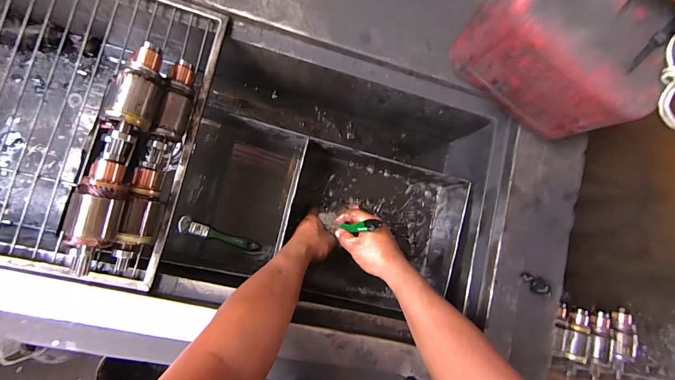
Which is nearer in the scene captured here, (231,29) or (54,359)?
(231,29)

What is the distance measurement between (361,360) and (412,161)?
447 millimetres

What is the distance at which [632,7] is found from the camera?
405 millimetres

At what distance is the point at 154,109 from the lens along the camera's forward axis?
453mm

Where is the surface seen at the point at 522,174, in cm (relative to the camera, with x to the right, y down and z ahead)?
(31.9, -2.6, 59.3)

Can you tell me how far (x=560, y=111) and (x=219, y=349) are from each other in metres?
0.536

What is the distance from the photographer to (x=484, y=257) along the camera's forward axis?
0.606m

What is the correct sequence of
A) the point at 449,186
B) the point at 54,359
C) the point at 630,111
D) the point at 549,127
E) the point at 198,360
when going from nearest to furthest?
the point at 198,360
the point at 630,111
the point at 549,127
the point at 449,186
the point at 54,359

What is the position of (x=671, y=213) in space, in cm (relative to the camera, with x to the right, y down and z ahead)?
(82.8, 5.7, 85.3)

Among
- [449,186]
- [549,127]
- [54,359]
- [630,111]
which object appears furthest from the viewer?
[54,359]

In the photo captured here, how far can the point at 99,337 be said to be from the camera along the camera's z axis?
1.486 feet

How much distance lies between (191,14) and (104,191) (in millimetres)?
311

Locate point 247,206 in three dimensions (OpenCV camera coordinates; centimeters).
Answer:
(-20.3, 3.8, 77.8)

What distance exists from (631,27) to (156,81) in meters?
0.585

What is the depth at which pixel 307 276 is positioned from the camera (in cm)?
68.5

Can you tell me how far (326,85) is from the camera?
647 millimetres

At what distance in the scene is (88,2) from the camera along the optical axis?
527 millimetres

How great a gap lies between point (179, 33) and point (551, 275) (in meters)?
0.746

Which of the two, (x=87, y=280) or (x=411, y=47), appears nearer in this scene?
(x=87, y=280)

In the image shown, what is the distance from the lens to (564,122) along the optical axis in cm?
50.8

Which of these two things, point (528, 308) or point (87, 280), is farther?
point (528, 308)

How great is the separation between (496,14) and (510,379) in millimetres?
446

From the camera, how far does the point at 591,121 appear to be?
1.571 ft
